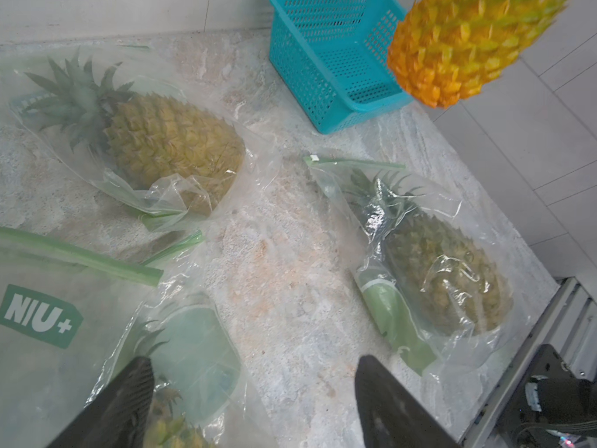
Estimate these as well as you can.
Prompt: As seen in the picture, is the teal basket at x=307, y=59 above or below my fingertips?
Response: above

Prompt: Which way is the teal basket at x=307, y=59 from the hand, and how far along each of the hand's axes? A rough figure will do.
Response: 8cm to the right, then 6cm up, then 44cm forward

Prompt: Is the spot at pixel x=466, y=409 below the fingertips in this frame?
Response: yes

